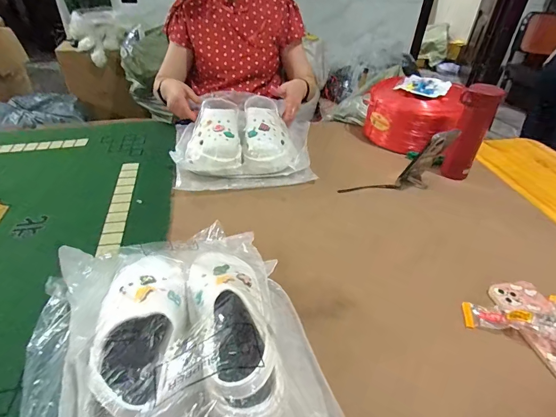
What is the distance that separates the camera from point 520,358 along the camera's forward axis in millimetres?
485

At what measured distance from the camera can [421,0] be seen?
7.240 ft

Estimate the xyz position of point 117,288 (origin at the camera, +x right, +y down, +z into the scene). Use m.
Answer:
(-0.216, 0.107, 0.468)

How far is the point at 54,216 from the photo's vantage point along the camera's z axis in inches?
26.30

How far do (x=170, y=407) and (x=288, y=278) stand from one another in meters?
0.29

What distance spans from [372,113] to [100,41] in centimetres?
169.2

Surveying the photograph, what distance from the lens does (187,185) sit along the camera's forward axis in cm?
76.6

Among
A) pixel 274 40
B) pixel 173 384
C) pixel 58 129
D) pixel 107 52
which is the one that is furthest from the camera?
pixel 107 52

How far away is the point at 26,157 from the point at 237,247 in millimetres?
620

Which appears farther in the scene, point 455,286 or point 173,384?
point 455,286

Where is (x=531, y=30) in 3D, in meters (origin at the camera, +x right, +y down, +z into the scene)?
(1.581, -1.112, 2.177)

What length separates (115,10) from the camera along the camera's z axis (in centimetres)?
207.5

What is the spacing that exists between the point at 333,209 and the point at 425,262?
0.21m

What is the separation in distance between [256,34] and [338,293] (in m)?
0.87

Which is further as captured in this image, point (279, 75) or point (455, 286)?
point (279, 75)

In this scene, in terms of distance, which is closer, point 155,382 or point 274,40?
point 155,382

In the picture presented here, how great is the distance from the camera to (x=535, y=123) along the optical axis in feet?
4.78

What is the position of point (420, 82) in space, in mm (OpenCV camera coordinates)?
(383, -339, 934)

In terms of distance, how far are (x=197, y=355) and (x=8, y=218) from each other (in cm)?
51.6

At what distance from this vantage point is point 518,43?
2.27 metres

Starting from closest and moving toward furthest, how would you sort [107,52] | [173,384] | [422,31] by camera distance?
1. [173,384]
2. [107,52]
3. [422,31]

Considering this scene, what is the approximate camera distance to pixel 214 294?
1.416ft

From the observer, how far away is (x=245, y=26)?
3.507ft
